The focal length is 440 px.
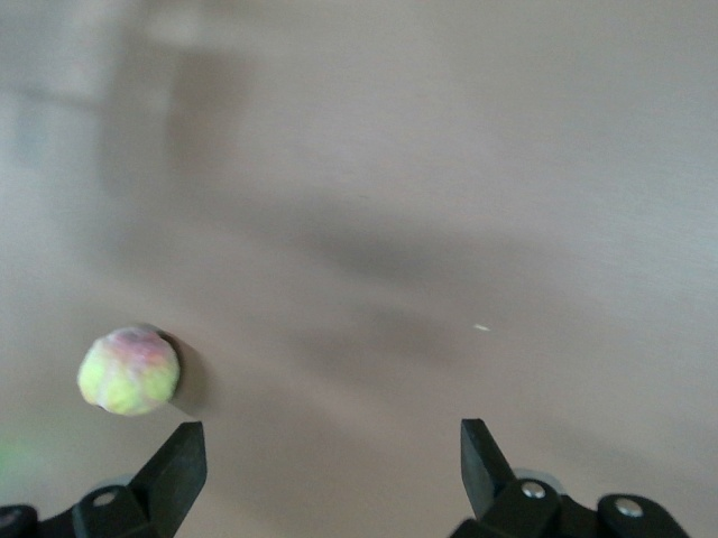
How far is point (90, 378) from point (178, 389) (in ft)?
0.26

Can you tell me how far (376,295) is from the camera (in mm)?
326

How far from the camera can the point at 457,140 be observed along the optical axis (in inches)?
11.59

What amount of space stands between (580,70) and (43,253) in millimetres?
544

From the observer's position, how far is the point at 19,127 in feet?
1.58

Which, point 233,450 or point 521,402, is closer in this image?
point 521,402

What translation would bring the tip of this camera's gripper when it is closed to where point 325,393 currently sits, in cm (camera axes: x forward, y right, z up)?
(18.5, -1.8, -3.9)

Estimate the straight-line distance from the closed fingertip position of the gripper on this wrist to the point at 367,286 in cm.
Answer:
17.2

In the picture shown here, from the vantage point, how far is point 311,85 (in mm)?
334

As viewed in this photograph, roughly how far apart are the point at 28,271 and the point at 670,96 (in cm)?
61.8

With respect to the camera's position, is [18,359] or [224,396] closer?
[224,396]

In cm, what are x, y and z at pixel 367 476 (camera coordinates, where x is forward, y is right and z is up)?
(34.0, 0.4, -16.2)

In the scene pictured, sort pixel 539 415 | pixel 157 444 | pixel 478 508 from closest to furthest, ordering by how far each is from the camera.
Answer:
pixel 478 508 → pixel 539 415 → pixel 157 444

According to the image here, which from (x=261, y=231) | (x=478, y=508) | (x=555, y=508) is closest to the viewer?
(x=555, y=508)

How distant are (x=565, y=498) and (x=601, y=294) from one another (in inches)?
7.60

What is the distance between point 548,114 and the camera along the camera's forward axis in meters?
0.27

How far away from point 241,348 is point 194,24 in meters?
0.29

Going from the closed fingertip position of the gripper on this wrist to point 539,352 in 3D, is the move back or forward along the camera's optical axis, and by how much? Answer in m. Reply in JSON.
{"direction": "forward", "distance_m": 0.120}

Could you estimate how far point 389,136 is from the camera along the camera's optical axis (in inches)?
12.31

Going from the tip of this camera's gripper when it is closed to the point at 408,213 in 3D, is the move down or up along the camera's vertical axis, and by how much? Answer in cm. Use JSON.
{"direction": "up", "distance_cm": 10.1}

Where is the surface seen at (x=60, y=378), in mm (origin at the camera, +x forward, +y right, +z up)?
(482, -339, -121)

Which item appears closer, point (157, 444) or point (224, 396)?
point (224, 396)

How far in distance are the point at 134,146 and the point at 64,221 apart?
0.13 m

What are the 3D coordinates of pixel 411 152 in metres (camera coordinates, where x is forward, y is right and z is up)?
(0.308, 0.035, 0.084)

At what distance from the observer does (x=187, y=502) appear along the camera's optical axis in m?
0.13

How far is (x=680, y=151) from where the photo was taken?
0.25m

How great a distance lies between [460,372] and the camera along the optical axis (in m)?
0.30
